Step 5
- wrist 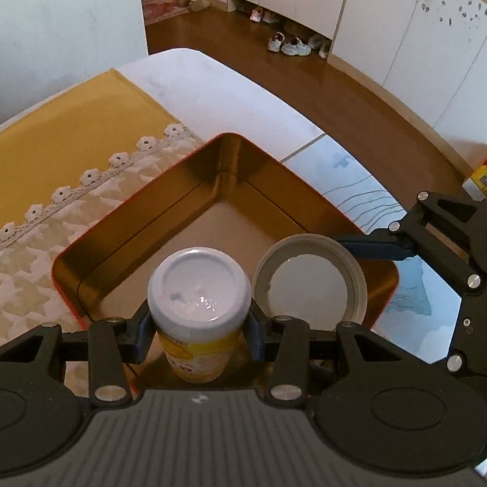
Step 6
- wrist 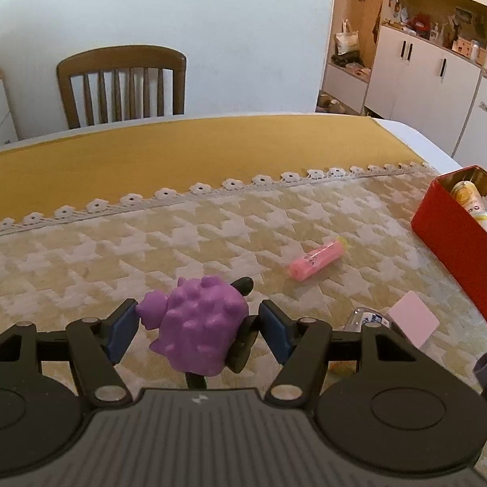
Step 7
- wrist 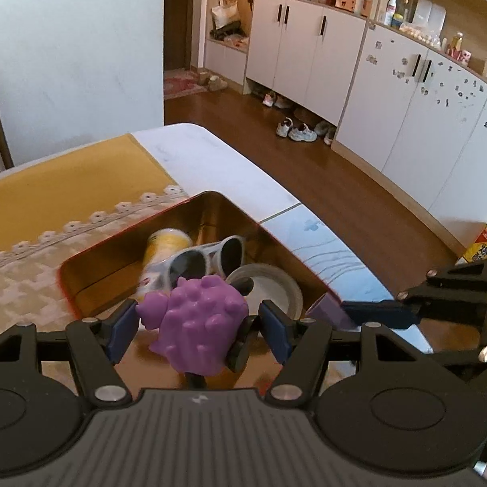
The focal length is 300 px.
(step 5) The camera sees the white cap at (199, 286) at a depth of 0.123 m.
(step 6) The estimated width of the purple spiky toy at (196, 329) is 0.045 m.
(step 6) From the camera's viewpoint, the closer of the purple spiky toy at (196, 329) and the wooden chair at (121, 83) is the purple spiky toy.
